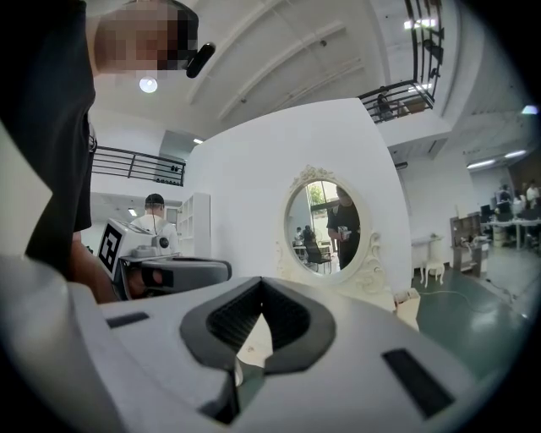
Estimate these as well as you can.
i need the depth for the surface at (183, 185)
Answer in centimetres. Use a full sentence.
The camera sees the surface at (183, 185) at a depth of 337 cm.
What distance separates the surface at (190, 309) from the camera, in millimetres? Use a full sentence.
In camera coordinates, the surface at (190, 309) has a depth of 54 mm.
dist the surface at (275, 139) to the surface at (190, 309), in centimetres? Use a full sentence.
A string stretched from the surface at (275, 139) to the surface at (190, 309) would measure 124 cm.
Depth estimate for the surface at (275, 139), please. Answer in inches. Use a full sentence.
The surface at (275, 139) sits 41 in from the camera.
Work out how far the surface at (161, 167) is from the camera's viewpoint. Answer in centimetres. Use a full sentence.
From the viewpoint of this photo, the surface at (161, 167) is 326 cm away.
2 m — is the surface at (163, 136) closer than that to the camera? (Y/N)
N
